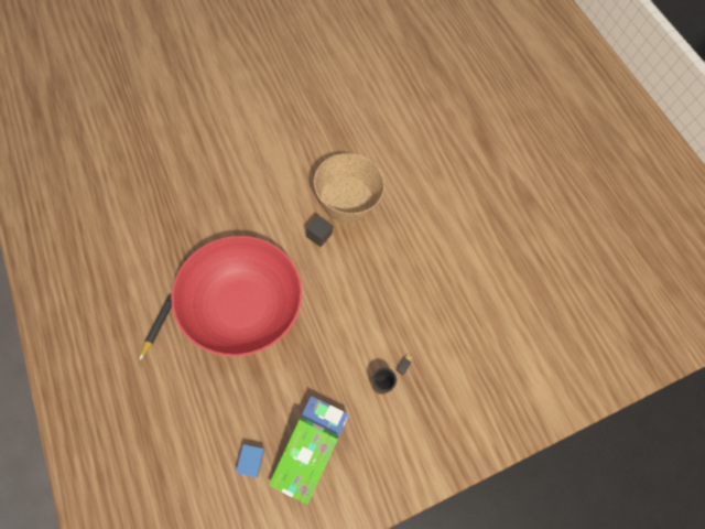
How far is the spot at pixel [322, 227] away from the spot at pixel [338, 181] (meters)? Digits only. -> 0.10
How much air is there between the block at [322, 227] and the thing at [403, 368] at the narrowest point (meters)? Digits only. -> 0.21
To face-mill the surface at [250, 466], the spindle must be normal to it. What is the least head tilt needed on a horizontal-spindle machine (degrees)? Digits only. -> 90
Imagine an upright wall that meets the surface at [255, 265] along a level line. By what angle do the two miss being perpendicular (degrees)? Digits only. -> 40
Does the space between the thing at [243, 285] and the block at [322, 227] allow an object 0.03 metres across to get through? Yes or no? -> Yes
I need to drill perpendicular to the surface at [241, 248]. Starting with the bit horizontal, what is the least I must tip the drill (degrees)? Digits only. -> 32
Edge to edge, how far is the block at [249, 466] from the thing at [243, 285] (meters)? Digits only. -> 0.11
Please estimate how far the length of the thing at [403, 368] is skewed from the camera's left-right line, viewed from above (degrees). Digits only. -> 58
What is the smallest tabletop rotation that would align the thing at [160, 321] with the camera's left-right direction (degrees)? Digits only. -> 72
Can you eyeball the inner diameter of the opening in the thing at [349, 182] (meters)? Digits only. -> 0.11
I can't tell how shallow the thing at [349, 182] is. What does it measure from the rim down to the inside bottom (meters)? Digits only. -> 0.05
